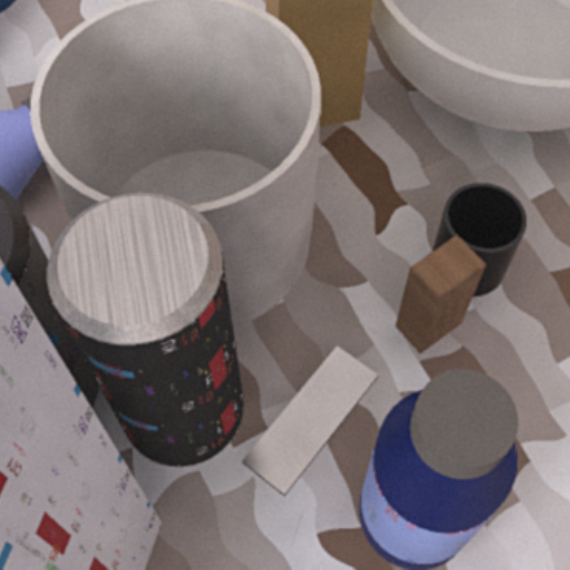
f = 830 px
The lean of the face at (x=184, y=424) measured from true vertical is 0°.
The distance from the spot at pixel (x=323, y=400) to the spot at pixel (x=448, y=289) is 7.8 centimeters.
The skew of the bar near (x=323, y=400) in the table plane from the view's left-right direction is 52°.
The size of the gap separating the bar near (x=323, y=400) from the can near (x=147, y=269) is 0.9 centimeters.
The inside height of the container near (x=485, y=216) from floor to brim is 3.7 centimeters.
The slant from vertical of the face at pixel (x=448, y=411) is 90°.
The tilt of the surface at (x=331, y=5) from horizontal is 90°.
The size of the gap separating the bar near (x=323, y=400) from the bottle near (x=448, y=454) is 2.4 centimeters.
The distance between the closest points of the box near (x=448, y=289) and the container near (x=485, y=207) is 0.7 centimeters.
